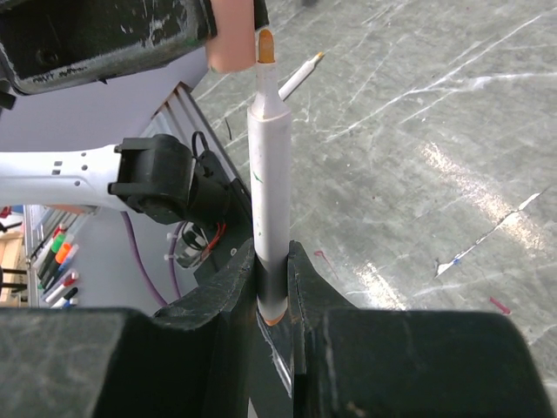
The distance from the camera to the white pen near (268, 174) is ten centimetres.
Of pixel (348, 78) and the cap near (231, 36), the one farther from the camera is pixel (348, 78).
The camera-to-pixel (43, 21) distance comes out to eleven centimetres.
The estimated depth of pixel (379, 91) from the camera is thirty-nine centimetres.
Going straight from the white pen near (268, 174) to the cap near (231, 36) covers four centimetres.
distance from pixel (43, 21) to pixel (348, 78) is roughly thirty-six centimetres
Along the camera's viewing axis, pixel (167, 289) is forty-nine centimetres out.
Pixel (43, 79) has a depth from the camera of eleven centimetres.
